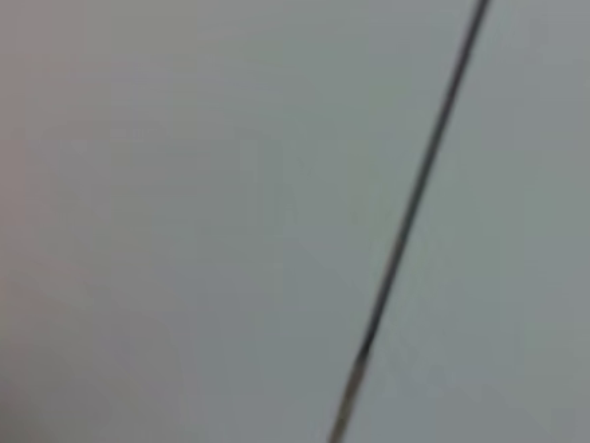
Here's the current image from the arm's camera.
Seen from the camera, the point at (192, 427) lies at a depth of thirty-nine centimetres.
The point at (166, 204) has a depth from the camera of thirty-six centimetres.
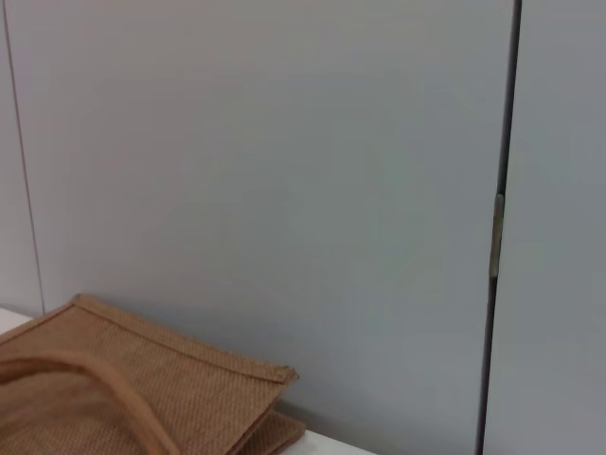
Seen from the camera, the point at (258, 358) lies at a depth of forty-four centimetres.
The pale grey wall at (285, 171) has a depth from the camera of thirty-eight centimetres.
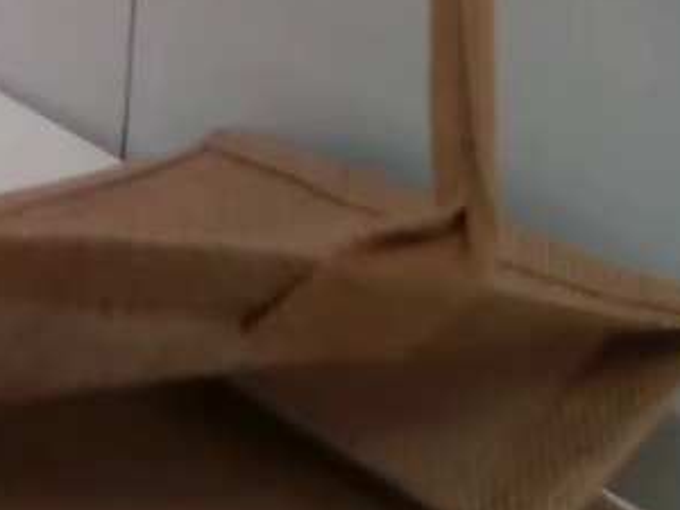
Seen from the camera, the point at (447, 388) lies at a depth of thirty-eight centimetres.
The point at (653, 5) has a depth from the camera of thirty-nine centimetres.
